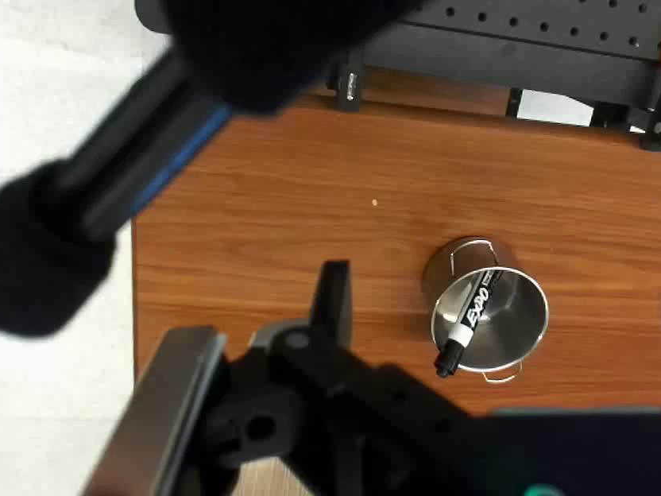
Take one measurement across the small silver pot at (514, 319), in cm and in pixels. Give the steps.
True span ≈ 11.6 cm
Edges: (432, 256), (529, 353)
Span in the image = √((529 − 432)² + (353 − 256)²) = 137 px
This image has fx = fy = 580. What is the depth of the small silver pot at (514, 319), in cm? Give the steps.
Depth = focal length × true span ÷ span in the image = 580 × 11.6 ÷ 137 = 49.1 cm
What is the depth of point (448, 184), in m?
0.493
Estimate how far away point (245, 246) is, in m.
0.488
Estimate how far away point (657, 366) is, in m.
0.601
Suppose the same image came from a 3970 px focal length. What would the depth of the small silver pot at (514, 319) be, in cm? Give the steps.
Depth = focal length × true span ÷ span in the image = 3970 × 11.6 ÷ 137 = 336.1 cm
